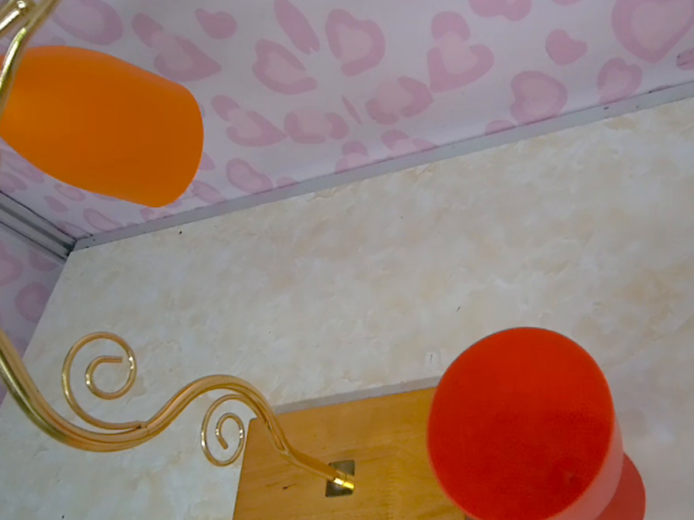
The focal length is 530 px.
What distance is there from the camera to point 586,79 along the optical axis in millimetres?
486

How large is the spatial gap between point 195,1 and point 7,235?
1.861ft

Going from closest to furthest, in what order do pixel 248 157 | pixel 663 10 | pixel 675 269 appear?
pixel 675 269 → pixel 663 10 → pixel 248 157

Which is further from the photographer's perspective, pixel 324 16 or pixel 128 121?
pixel 324 16

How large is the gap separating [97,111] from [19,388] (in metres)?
0.15

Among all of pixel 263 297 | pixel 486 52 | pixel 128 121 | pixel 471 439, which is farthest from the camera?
pixel 263 297

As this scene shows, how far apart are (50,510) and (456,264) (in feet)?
1.69

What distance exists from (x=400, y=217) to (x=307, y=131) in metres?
0.16

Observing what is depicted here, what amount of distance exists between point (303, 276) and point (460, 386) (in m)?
0.36

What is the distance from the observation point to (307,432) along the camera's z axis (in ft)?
1.50

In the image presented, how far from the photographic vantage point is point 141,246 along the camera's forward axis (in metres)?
0.81

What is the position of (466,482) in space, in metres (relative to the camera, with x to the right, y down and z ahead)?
(0.056, 0.096, 0.230)

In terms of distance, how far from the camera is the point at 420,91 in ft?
1.80

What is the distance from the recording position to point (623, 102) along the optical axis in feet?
1.57

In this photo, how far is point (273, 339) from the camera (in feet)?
1.86

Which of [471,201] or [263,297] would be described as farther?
[263,297]

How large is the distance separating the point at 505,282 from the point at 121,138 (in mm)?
296

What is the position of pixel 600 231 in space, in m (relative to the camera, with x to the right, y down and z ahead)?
(0.213, -0.022, 0.416)

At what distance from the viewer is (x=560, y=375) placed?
0.24 meters

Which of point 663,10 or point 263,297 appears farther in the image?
point 263,297

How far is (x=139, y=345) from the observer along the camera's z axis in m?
0.69

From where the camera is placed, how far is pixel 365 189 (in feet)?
1.98

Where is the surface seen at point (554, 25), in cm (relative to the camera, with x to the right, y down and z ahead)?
(18.4, -19.1, 45.5)
